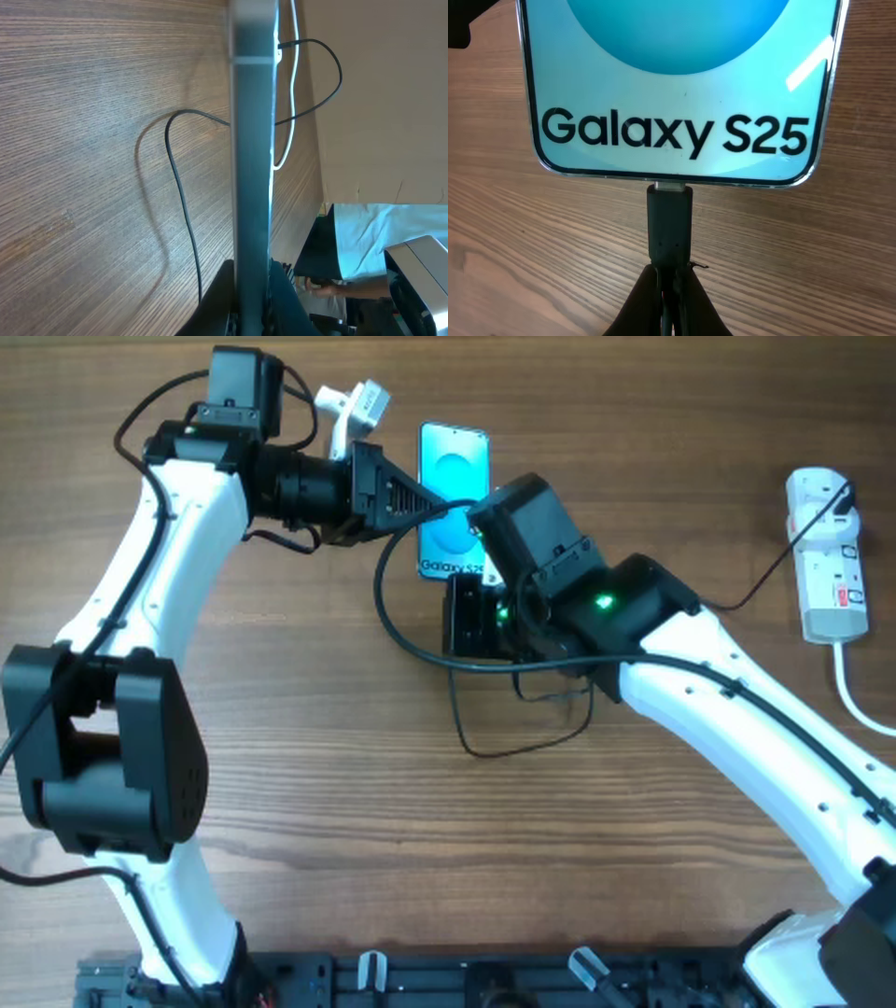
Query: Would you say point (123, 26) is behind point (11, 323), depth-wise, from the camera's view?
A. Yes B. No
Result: A.
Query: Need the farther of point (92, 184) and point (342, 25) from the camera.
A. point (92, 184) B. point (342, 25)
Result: B.
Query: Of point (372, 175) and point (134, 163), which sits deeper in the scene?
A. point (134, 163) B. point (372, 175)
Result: B.
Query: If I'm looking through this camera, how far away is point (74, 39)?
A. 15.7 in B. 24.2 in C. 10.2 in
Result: C.
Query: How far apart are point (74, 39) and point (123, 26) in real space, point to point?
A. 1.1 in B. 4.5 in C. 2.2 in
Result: C.
